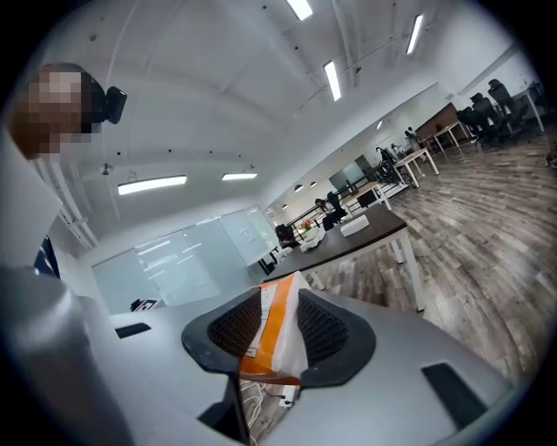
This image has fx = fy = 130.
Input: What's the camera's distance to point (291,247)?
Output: 2918mm
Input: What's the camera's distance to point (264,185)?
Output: 5098mm
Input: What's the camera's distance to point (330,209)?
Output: 3570mm
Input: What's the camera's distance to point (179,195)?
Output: 3065mm
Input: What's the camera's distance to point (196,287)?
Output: 2400mm
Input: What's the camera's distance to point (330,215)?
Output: 3550mm
